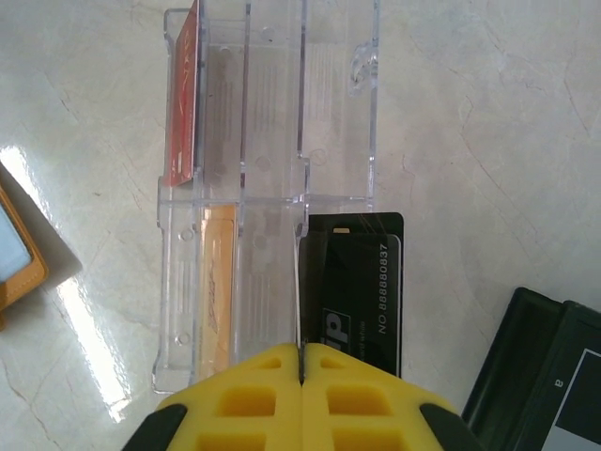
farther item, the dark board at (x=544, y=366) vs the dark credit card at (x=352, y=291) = dark board
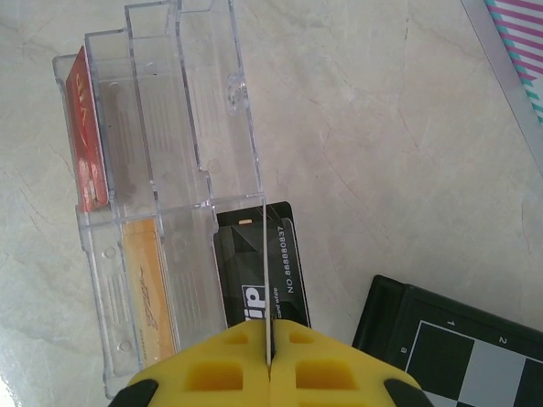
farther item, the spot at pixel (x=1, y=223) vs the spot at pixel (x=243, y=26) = spot at pixel (x=243, y=26)
